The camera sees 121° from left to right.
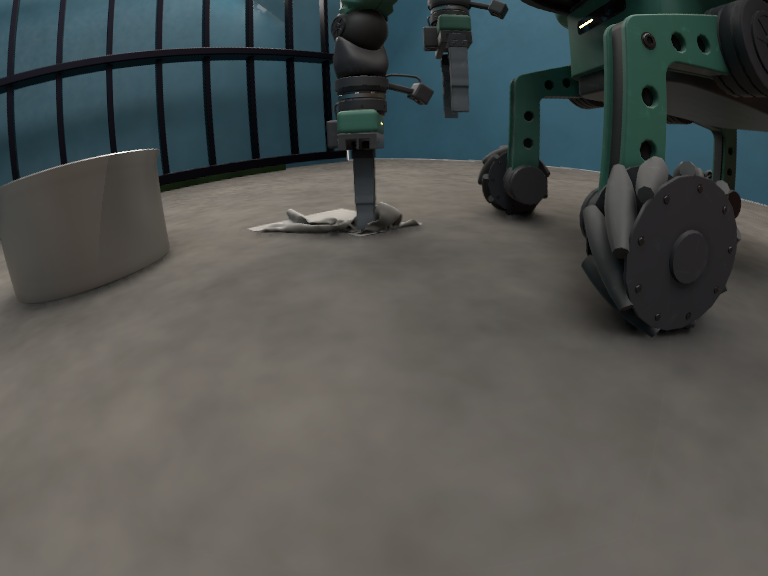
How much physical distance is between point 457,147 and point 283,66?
155.7 cm

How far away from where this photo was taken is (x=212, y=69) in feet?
6.895

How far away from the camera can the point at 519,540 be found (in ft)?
0.310

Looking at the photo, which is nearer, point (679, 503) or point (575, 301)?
point (679, 503)

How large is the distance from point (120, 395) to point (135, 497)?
8.4 cm

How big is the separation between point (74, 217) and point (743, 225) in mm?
1282

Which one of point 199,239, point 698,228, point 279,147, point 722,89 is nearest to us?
point 698,228

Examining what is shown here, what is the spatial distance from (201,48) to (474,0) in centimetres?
198.3

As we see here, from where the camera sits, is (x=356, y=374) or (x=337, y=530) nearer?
(x=337, y=530)

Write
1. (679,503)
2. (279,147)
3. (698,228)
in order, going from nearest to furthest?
(679,503) < (698,228) < (279,147)

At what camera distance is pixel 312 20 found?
2.491 meters

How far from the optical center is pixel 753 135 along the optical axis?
1.150 meters

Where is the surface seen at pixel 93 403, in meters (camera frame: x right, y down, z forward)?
(-0.170, 0.068, 0.158)

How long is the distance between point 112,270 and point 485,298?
40.5cm

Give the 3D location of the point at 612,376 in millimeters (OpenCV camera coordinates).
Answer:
(126, 49, 170)

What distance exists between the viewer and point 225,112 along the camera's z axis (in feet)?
7.498

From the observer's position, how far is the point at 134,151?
1.133ft

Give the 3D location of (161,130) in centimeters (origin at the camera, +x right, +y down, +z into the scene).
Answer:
(-125.3, -88.7, 165.5)

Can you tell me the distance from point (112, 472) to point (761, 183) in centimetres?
259.2

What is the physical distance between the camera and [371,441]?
14.5cm

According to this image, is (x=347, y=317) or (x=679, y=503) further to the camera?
(x=347, y=317)

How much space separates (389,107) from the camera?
3.074 metres

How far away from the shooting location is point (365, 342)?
223 mm
